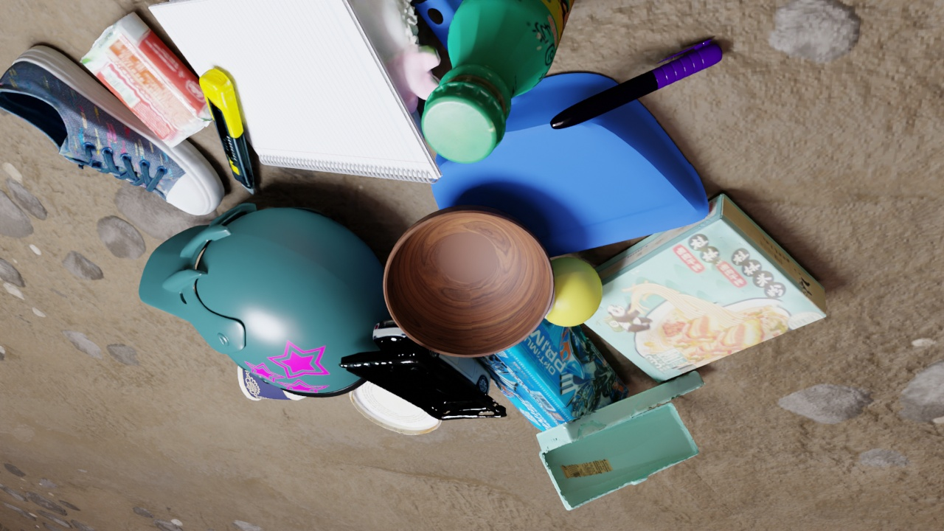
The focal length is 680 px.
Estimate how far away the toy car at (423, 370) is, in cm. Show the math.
Edge pixels: (373, 340), (506, 414)
Physical size: about 15.7 cm
Apparent size = sqrt((506 - 373)^2 + (414 - 340)^2) = 152 px
Depth = focal length * physical size / apparent size = 680 * 15.7 / 152 = 70.2 cm
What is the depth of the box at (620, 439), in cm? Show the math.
Edge pixels: (540, 450), (703, 383)
Physical size: about 18.6 cm
Apparent size = sqrt((703 - 540)^2 + (450 - 383)^2) = 176 px
Depth = focal length * physical size / apparent size = 680 * 18.6 / 176 = 71.9 cm
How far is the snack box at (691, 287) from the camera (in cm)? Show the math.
Edge pixels: (615, 348), (784, 249)
Physical size: about 18.9 cm
Apparent size = sqrt((784 - 615)^2 + (348 - 249)^2) = 196 px
Depth = focal length * physical size / apparent size = 680 * 18.9 / 196 = 65.6 cm
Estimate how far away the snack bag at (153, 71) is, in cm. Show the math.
Edge pixels: (103, 30), (202, 129)
Physical size: about 13.4 cm
Apparent size = sqrt((202 - 103)^2 + (129 - 30)^2) = 140 px
Depth = focal length * physical size / apparent size = 680 * 13.4 / 140 = 65.1 cm
